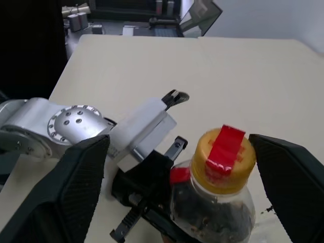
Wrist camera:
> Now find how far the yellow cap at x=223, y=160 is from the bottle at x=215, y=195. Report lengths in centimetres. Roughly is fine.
Approximately 2 centimetres
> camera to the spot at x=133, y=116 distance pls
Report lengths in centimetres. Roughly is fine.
Approximately 15 centimetres
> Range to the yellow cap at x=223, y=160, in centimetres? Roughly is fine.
Approximately 9 centimetres
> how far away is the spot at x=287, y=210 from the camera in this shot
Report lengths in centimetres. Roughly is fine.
Approximately 7 centimetres
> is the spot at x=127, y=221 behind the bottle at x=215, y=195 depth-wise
Yes
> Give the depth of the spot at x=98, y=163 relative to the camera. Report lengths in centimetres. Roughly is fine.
Approximately 9 centimetres
